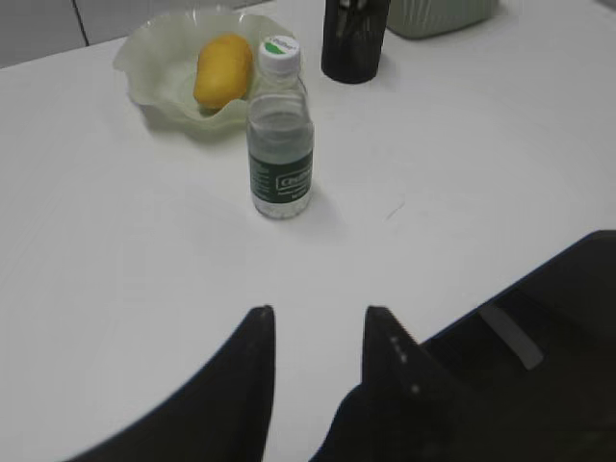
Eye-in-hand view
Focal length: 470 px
Question: Please report the distance between the lens and the spot at pixel (x=435, y=166).
A) 53cm
B) 34cm
Answer: A) 53cm

Question: Which of these is closer to the viewer: the spot at pixel (x=178, y=437) or the spot at pixel (x=472, y=80)?
A) the spot at pixel (x=178, y=437)
B) the spot at pixel (x=472, y=80)
Answer: A) the spot at pixel (x=178, y=437)

Question: How far away from the viewer does the spot at pixel (x=425, y=281) sit?
A) 22cm
B) 6cm
C) 43cm
D) 11cm
Answer: C) 43cm

Question: Tell me the distance from the camera to the spot at pixel (x=459, y=326).
A) 40cm
B) 67cm
C) 24cm
Answer: A) 40cm

Question: Is the spot at pixel (x=288, y=250) nearer to the camera than the spot at pixel (x=201, y=445), or the other way round?
A) the spot at pixel (x=288, y=250)
B) the spot at pixel (x=201, y=445)
Answer: B) the spot at pixel (x=201, y=445)

